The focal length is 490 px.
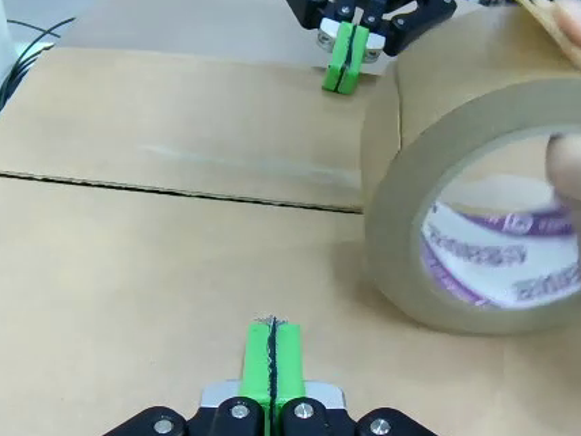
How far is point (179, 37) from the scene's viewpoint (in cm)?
49.4

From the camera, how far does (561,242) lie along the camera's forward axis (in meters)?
0.221

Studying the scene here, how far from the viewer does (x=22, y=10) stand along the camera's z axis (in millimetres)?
2207

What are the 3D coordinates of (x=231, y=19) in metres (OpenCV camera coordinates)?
(-0.065, -0.229, 0.534)

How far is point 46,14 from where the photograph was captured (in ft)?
7.163

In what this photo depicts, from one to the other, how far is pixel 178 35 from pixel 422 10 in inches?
11.75

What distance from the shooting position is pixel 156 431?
0.290ft

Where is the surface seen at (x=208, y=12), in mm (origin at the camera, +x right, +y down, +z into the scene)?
(-94, -242, 540)

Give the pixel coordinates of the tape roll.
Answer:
(490, 224)

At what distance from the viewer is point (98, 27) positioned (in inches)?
19.28

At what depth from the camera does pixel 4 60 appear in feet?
1.879

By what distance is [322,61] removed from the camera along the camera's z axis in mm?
497
